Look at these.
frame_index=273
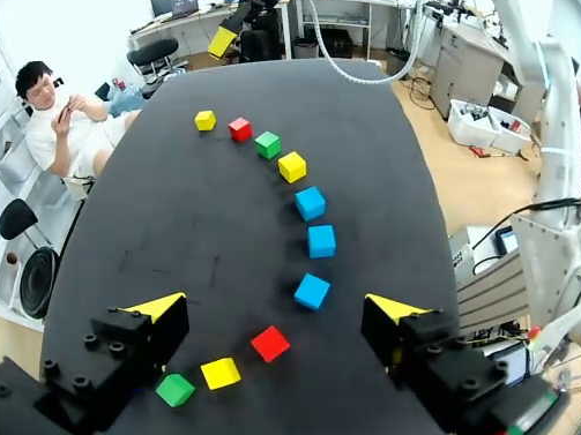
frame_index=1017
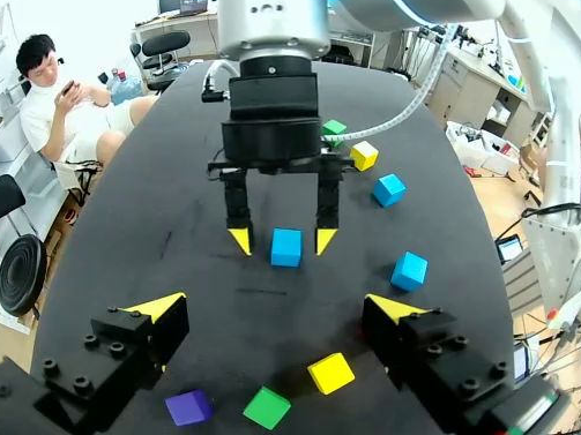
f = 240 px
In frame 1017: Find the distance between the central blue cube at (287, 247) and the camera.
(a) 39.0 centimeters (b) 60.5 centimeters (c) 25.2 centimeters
(c) 25.2 centimeters
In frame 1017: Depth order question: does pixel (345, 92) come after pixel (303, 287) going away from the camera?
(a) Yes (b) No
(a) Yes
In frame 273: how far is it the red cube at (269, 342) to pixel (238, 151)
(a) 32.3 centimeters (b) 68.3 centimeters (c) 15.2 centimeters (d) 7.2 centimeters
(a) 32.3 centimeters
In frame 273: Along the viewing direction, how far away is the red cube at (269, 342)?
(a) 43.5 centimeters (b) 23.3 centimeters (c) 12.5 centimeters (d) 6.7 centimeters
(b) 23.3 centimeters
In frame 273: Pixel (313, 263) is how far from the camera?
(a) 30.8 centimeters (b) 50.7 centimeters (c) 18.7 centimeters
(a) 30.8 centimeters
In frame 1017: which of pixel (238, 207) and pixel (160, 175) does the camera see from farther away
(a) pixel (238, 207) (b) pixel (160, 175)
(b) pixel (160, 175)
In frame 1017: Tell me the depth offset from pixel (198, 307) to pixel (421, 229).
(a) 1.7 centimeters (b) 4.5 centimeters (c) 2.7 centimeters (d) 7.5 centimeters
(d) 7.5 centimeters
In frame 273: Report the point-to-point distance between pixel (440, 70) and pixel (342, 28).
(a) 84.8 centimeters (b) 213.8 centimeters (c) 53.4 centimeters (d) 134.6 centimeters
(d) 134.6 centimeters
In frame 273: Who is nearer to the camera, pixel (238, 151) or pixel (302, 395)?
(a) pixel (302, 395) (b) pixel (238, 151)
(a) pixel (302, 395)
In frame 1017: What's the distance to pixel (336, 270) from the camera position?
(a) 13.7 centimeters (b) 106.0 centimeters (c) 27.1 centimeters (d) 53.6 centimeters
(c) 27.1 centimeters
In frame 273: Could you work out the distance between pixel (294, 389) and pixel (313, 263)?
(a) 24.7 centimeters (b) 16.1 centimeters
(b) 16.1 centimeters
